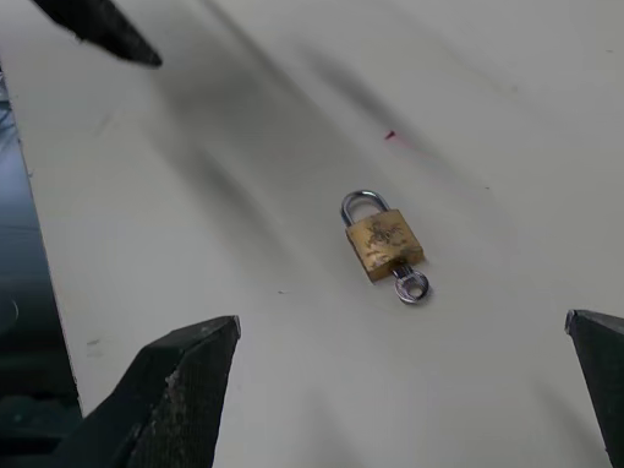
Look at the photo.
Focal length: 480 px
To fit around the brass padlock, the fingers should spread 2 centimeters.
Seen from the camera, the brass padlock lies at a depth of 18 centimeters.
